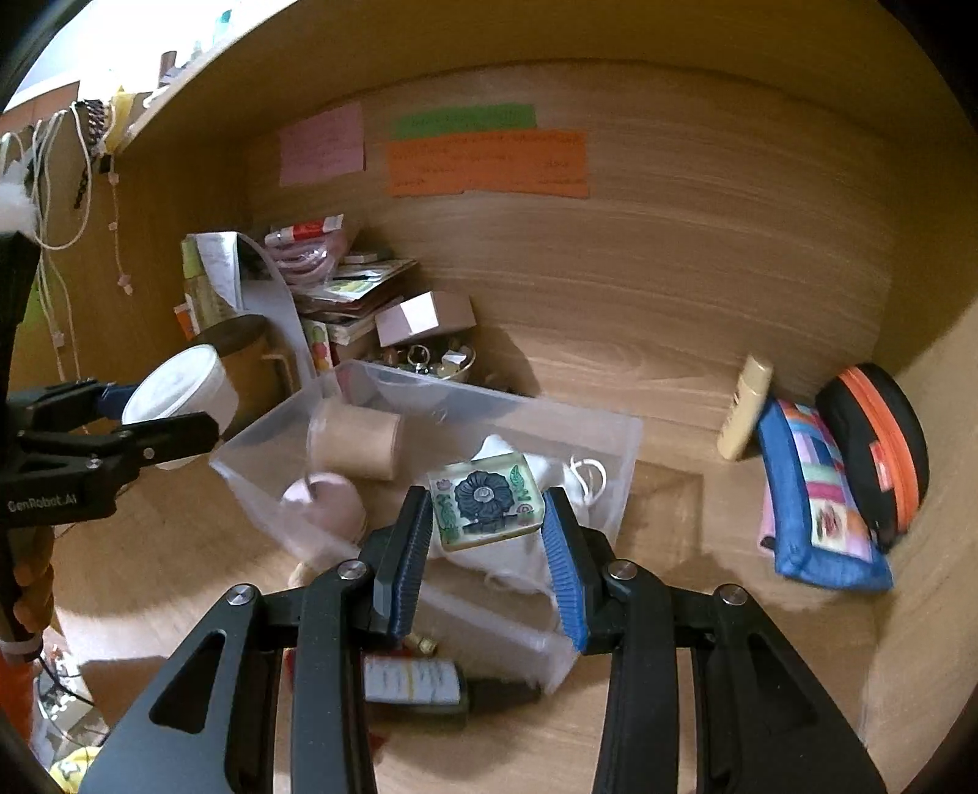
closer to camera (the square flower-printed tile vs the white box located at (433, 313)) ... The square flower-printed tile.
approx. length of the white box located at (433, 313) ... 3.8 inches.
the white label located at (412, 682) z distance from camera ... 5.2 inches.
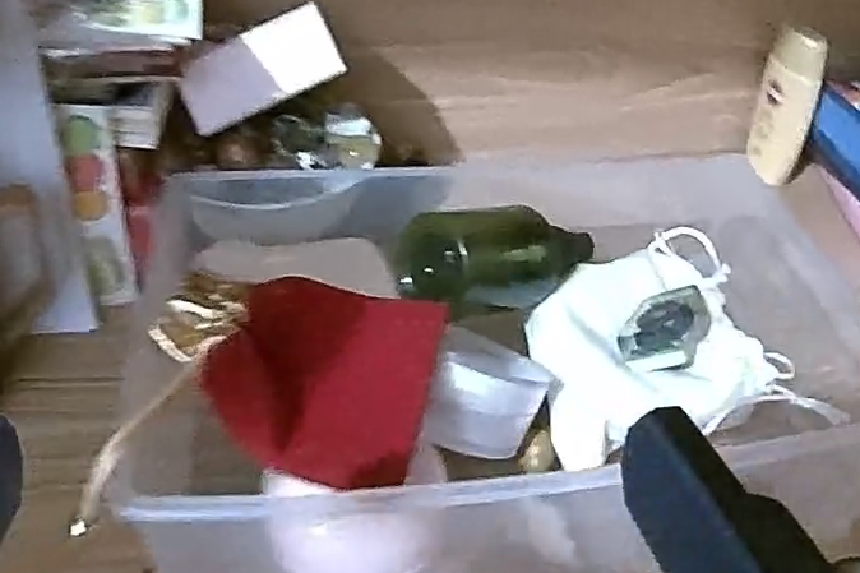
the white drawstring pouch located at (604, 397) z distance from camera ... 10.4 inches.
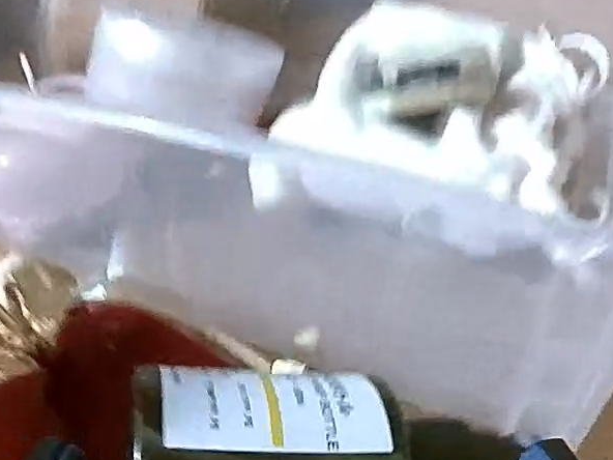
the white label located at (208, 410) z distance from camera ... 4.4 inches.
